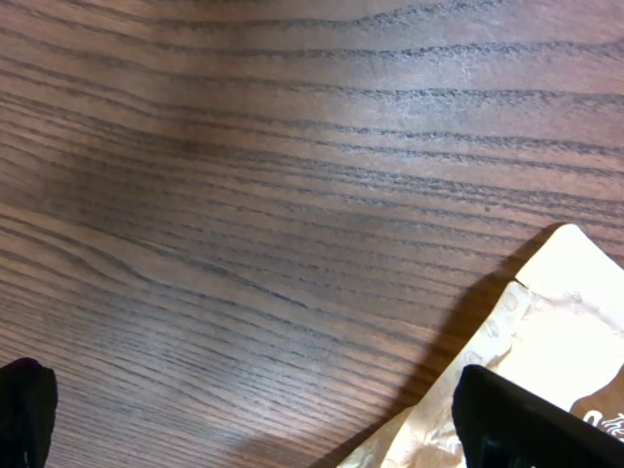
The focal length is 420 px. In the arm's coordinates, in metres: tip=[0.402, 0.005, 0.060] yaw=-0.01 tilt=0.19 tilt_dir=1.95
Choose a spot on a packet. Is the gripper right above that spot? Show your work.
Packet: at (555, 336)
Going straight down, the gripper lands at: (260, 276)
Error right in the picture ~ 0.110 m
Error up in the picture ~ -0.020 m
Picture right, in the arm's axes = (cos(yaw), sin(yaw)) = (cos(-0.01), sin(-0.01)) = (1.000, -0.010)
Picture up, in the arm's axes = (-sin(yaw), cos(yaw)) = (0.010, 1.000)
Move = error right * picture right + error up * picture up = 0.110 * (1.000, -0.010) + (-0.020) * (0.010, 1.000) = (0.110, -0.021) m
Target = tip + move = (0.402, 0.005) + (0.110, -0.021) = (0.512, -0.016) m
Length of the move = sqrt(0.110**2 + (-0.021)**2) = 0.112 m
Lined up (within 0.02 m)? 0.112 >= 0.02, so no
